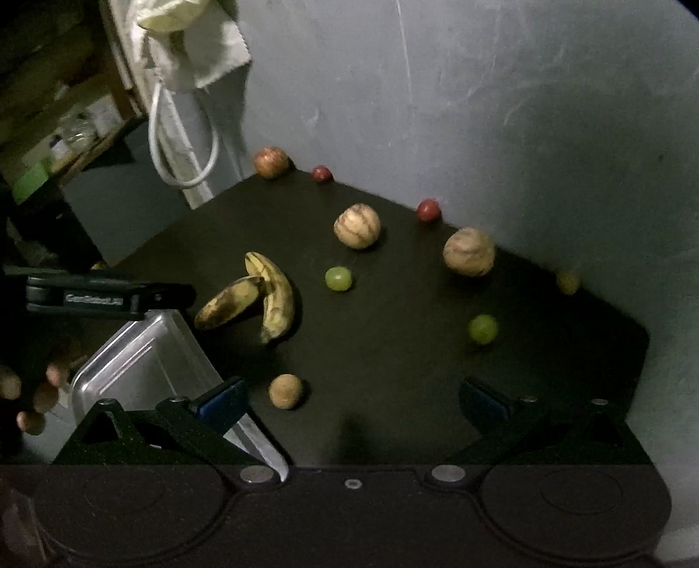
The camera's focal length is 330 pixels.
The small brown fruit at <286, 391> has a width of 29 millimetres.
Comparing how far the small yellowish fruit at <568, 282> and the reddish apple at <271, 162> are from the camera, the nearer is the small yellowish fruit.
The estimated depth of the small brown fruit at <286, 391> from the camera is 251 millimetres.
